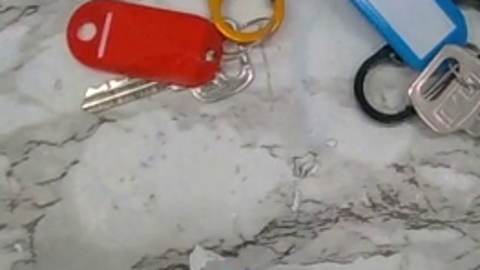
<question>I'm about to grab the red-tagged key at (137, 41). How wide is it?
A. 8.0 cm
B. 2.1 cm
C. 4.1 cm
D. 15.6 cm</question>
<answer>B</answer>
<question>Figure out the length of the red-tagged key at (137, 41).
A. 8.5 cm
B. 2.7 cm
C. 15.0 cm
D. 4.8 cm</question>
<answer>D</answer>
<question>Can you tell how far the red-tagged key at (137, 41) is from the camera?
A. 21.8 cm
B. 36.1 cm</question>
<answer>A</answer>
